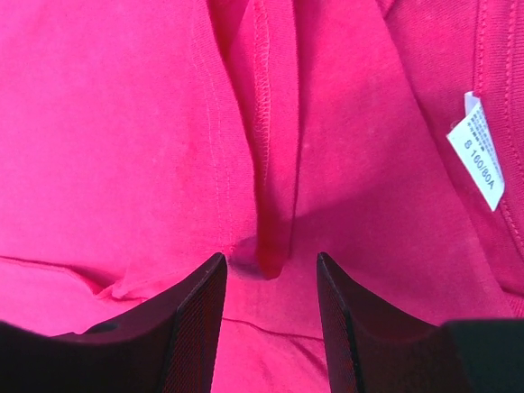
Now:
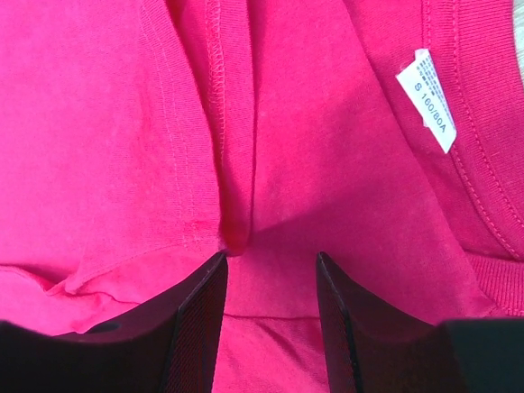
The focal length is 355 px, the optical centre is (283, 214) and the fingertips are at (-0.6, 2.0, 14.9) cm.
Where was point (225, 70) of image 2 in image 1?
[271, 102]
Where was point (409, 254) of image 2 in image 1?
[448, 291]
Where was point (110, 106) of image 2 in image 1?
[158, 128]
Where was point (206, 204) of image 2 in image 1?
[244, 229]
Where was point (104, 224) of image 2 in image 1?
[148, 239]
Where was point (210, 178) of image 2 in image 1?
[250, 206]
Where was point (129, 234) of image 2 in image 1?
[171, 251]
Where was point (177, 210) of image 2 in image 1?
[217, 233]
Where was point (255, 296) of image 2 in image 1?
[291, 315]
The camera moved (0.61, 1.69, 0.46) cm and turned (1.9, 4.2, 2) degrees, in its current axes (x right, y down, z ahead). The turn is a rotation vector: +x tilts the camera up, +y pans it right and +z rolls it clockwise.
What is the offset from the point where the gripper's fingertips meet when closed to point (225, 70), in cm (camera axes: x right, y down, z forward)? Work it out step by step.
Same point in image 1: (271, 102)
Lens distortion: small
Corrected for the turn = (271, 102) rotated by (-1.9, -4.2, -2) degrees = (241, 115)
Parallax in y = 115 - 70 = 45 px
Pixels from centre = 115 - 214 = -99 px
Depth = (focal length * move down - pixels from centre * move ahead) / parallax = (355 * 1.69 - (-99) * 0.46) / 45 = (599.95 - (-45.54)) / 45 = 645.49 / 45 = 14.3 cm
Right of the camera = (x - centre x) * depth / focal length = (225 - 283) * 14.3 / 355 = -2.3 cm
Down from the camera = (y - centre y) * depth / focal length = (70 - 214) * 14.3 / 355 = -5.8 cm
Offset = (right, down, depth) - fingertips = (-2.3, -5.8, 14.3) - (-0.6, 2.0, 14.9) = (-1.7, -7.8, -0.6) cm
If I closed now, would that point be between the fingertips? no
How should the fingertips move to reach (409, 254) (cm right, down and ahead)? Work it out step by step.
Same point in image 1: (448, 291)
Lens distortion: small
Corrected for the turn = (448, 291) rotated by (-1.9, -4.2, -2) degrees = (421, 296)
Parallax in y = 296 - 254 = 42 px
Pixels from centre = 296 - 214 = 82 px
Depth = (focal length * move down - pixels from centre * move ahead) / parallax = (355 * 1.69 - 82 * 0.46) / 42 = (599.95 - 37.72) / 42 = 562.23 / 42 = 13.4 cm
Right of the camera = (x - centre x) * depth / focal length = (409 - 283) * 13.4 / 355 = 4.8 cm
Down from the camera = (y - centre y) * depth / focal length = (254 - 214) * 13.4 / 355 = 1.5 cm
Offset = (right, down, depth) - fingertips = (4.8, 1.5, 13.4) - (-0.6, 2.0, 14.9) = (5.4, -0.5, -1.5) cm
If I closed now, would that point be between the fingertips? no
